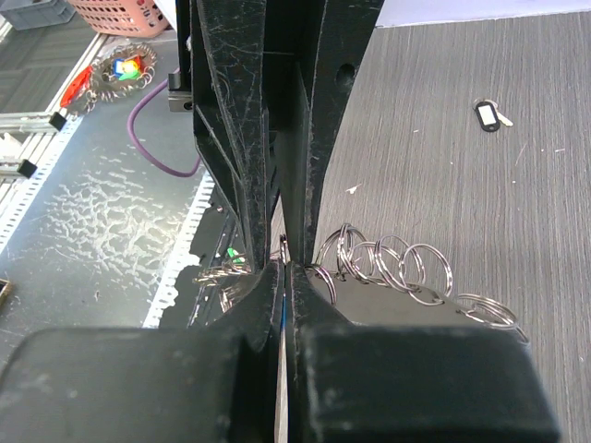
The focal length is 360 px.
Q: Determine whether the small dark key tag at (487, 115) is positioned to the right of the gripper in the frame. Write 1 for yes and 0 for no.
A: 1
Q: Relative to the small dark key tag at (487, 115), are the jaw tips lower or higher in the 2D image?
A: In the 2D image, the jaw tips appear lower than the small dark key tag at (487, 115).
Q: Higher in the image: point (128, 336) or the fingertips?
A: In the image, the fingertips appear higher than point (128, 336).
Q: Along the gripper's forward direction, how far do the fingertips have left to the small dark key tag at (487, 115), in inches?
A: 13.0 inches or so.
